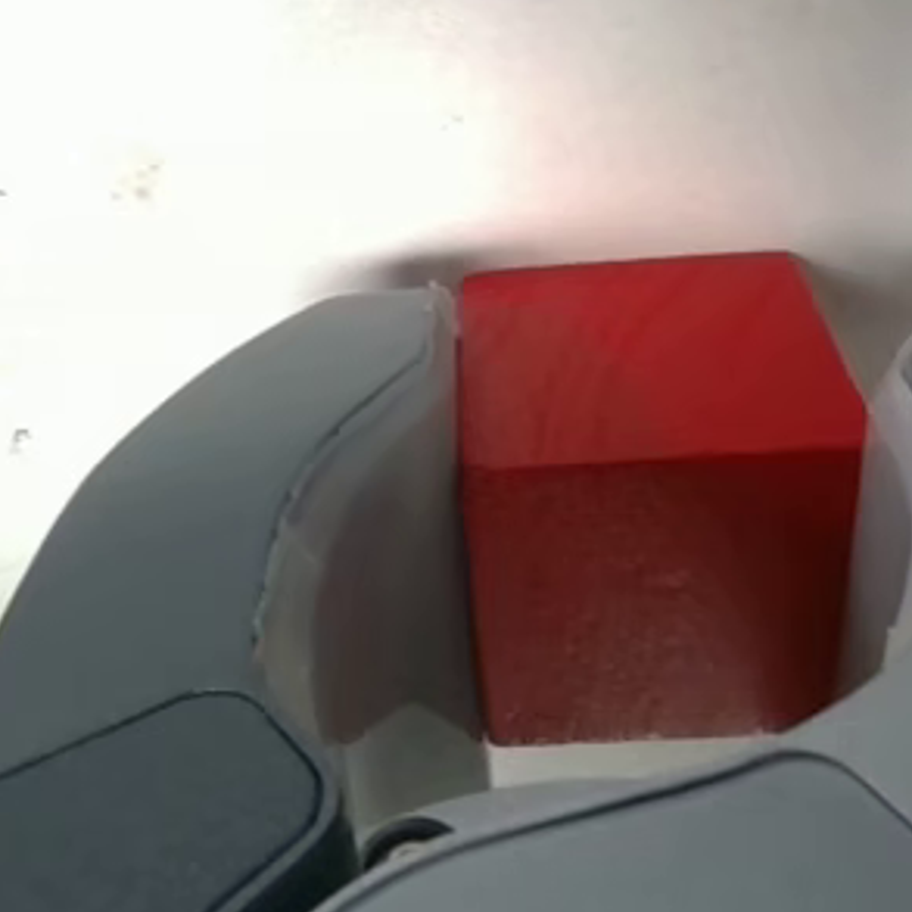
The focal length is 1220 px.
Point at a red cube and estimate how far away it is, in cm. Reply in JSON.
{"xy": [658, 484], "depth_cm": 11.4}
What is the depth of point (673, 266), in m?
0.142
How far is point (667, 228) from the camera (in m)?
0.142
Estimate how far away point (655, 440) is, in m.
0.115
